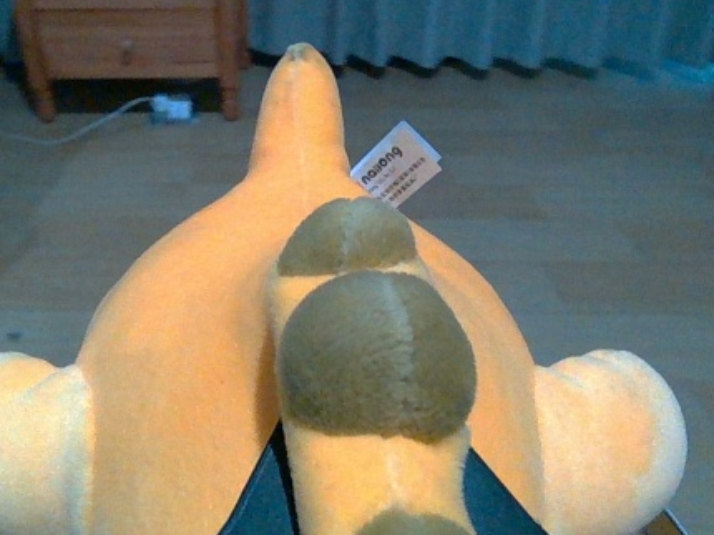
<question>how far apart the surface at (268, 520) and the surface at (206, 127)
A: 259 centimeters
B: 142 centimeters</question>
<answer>B</answer>
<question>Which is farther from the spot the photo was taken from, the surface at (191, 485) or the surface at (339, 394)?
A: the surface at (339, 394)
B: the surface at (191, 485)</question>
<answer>B</answer>
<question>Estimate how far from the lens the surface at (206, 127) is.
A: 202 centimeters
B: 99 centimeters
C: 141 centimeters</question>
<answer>C</answer>
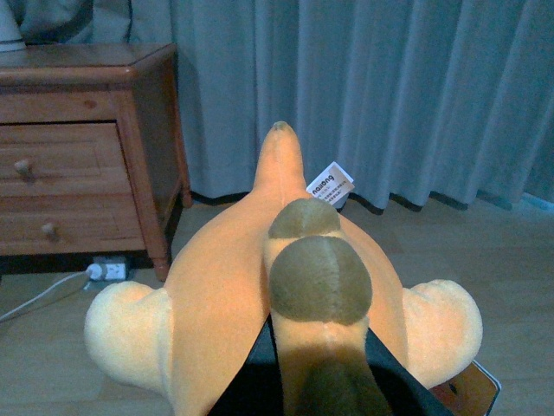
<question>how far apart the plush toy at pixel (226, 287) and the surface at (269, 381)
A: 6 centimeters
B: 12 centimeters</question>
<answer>A</answer>
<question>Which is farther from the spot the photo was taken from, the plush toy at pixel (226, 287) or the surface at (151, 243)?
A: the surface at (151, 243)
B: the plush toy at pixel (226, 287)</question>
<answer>A</answer>
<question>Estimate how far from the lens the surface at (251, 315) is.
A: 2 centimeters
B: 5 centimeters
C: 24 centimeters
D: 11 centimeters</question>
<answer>D</answer>
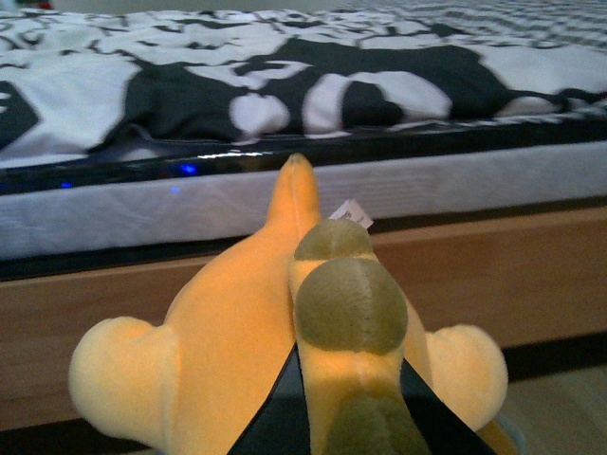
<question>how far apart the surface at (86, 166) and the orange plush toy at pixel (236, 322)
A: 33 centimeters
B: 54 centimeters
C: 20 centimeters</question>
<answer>C</answer>
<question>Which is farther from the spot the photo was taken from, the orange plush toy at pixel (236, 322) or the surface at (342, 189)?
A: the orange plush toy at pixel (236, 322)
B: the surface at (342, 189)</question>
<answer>B</answer>
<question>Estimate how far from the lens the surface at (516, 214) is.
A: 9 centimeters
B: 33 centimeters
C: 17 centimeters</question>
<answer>B</answer>
